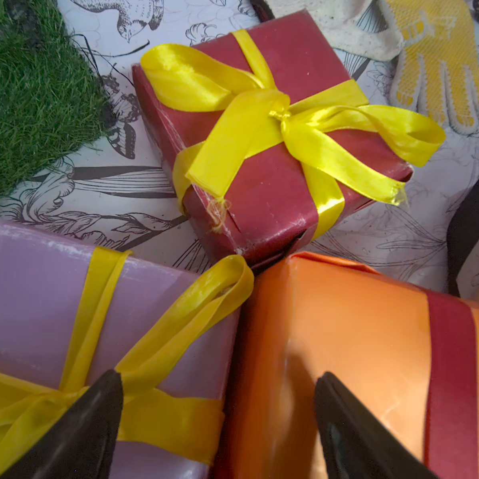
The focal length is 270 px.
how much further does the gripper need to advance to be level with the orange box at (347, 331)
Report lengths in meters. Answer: 0.014 m.
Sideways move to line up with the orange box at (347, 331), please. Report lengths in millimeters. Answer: 49 mm to the right.
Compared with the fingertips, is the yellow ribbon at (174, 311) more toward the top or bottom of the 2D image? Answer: Top.
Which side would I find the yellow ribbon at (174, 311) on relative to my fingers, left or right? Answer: Left.
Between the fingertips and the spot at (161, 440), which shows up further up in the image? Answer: The fingertips.
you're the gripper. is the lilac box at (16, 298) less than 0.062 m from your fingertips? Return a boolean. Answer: False
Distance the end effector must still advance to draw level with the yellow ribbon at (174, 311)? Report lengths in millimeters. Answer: 31 mm.
